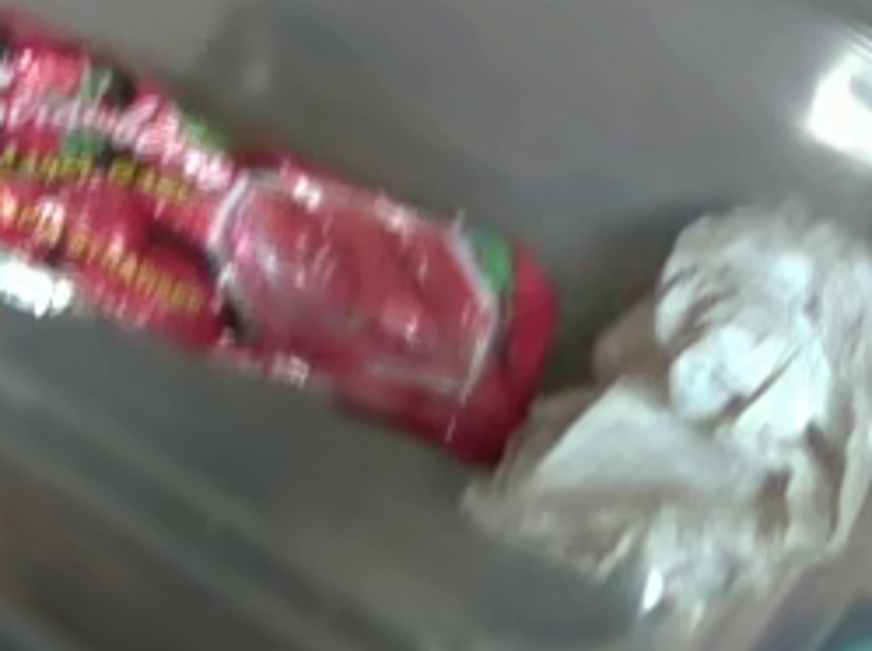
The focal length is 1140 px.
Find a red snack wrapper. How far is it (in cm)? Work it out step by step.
Position in the image: (215, 243)
Edge pixels: (147, 329), (232, 144)
Apparent span = √((232 − 147)² + (329 − 144)²) = 204 px
Physical span ≈ 4.0 cm
Distance = focal length × physical span / apparent span = 1140 × 4.0 / 204 = 22.4 cm
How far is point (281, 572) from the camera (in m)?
0.246
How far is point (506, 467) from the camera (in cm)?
21.6
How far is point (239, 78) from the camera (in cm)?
24.8
